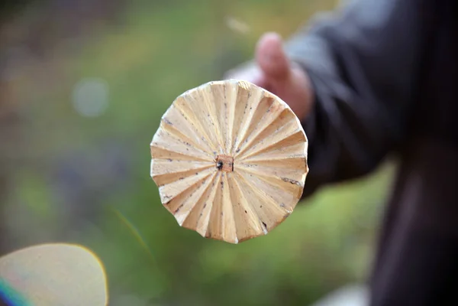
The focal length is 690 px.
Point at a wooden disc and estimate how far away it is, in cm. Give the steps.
Position in the image: (230, 161)
Endpoints: (210, 83), (249, 237)
Size in pixels = √((249 - 210)² + (237 - 83)²) = 159 px
Actual size ≈ 16.0 cm
Distance from the camera = focal length × actual size / size in pixels = 690 × 16.0 / 159 = 69.4 cm
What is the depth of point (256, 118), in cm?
69.5
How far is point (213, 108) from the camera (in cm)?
69.4
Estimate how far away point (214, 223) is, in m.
0.71
